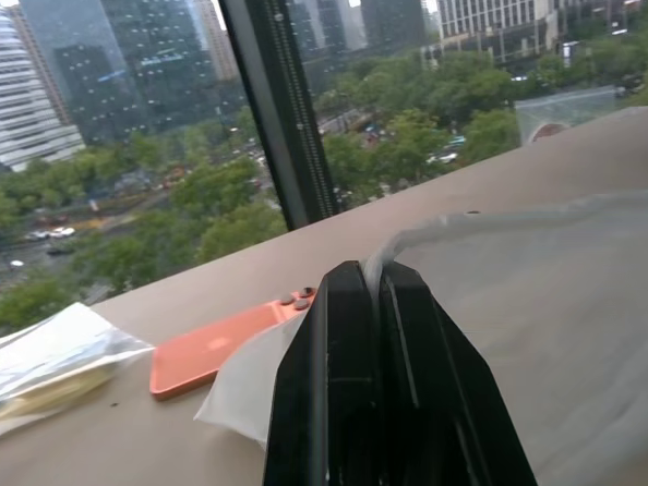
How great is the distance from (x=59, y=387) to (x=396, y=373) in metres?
0.414

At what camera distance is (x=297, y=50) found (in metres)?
1.153

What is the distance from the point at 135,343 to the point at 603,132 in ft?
2.655

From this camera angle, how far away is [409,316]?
7.2 cm

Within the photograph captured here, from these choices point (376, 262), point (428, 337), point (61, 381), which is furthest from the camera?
point (61, 381)

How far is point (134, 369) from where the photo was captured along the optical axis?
1.274ft

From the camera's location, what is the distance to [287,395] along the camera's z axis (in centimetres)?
6.4

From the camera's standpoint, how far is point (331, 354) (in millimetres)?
66

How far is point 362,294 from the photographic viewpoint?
0.262 feet

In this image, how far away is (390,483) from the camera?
64 mm

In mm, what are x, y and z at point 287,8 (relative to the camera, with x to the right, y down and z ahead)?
(-92, -607, 1106)

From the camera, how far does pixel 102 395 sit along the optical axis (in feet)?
1.200

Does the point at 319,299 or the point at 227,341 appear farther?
the point at 227,341

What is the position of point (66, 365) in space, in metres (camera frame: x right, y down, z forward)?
(-0.243, 0.116, 0.400)

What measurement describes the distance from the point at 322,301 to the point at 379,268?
1.7cm

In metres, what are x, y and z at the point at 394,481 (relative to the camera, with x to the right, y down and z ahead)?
(0.011, 0.036, 0.063)

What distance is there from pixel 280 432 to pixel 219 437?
25.2 cm

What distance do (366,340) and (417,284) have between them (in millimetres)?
18

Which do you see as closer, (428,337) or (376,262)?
(428,337)

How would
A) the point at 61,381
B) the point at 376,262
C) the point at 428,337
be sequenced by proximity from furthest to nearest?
the point at 61,381
the point at 376,262
the point at 428,337

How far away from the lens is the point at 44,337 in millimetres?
469
